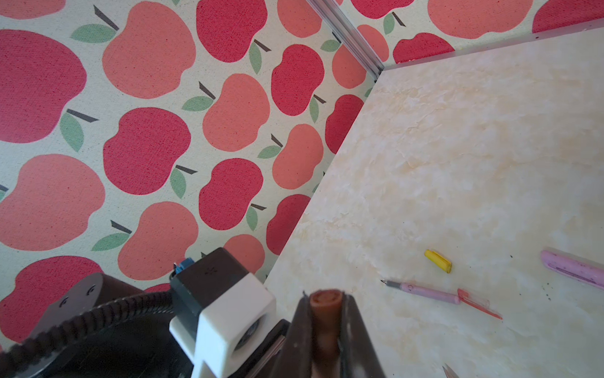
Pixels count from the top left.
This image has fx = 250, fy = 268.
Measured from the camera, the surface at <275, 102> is 66 centimetres away.
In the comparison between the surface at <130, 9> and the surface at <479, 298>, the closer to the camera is the surface at <479, 298>.
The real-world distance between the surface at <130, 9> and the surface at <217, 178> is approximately 36 centimetres.
